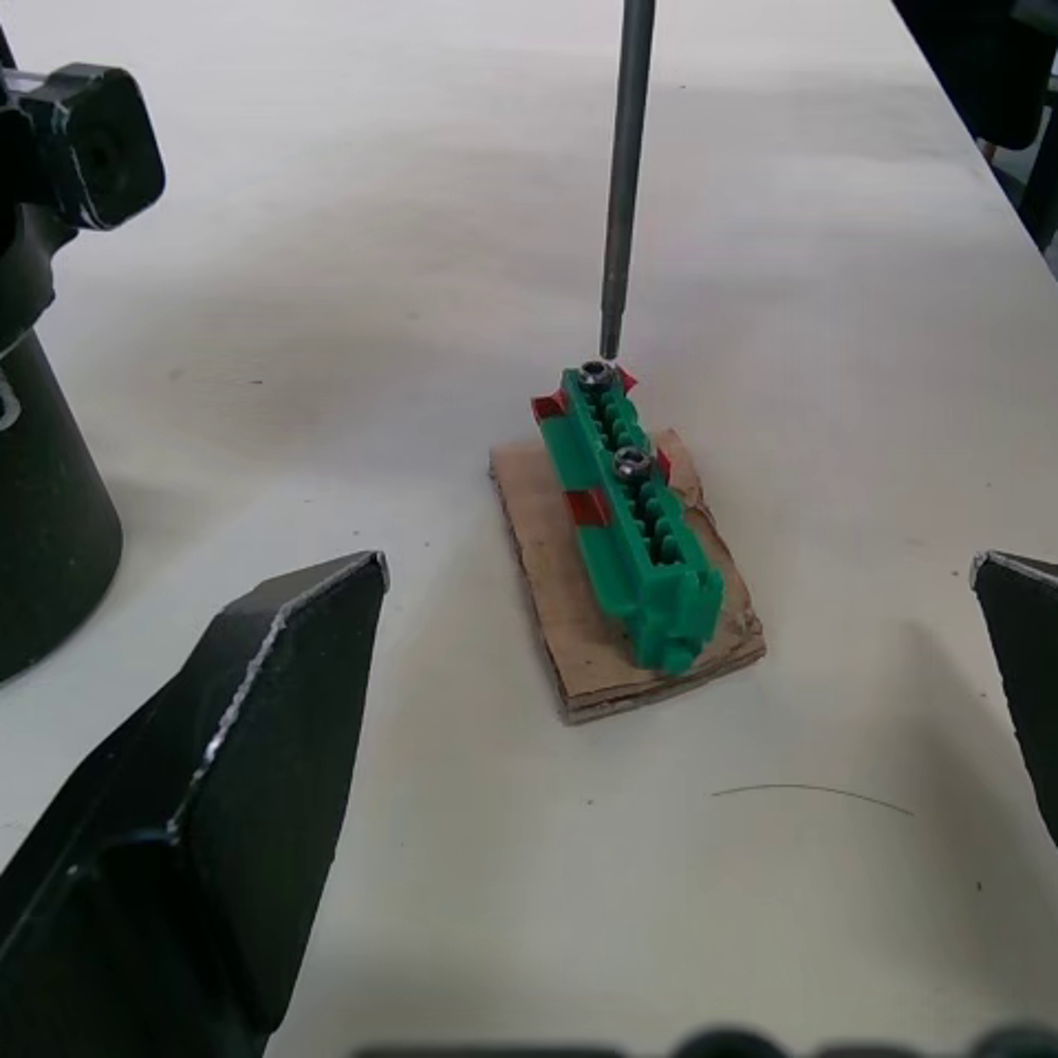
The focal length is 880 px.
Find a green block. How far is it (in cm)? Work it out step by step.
Position in the image: (655, 583)
Opposite edges: (581, 542), (676, 495)
Size in pixels = √((676 − 581)² + (542 − 495)²) = 106 px
Physical size ≈ 1.3 cm
Depth = focal length × physical size / size in pixels = 880 × 1.3 / 106 = 10.8 cm
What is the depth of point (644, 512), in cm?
11.3
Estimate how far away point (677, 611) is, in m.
0.101
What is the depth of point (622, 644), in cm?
10.9
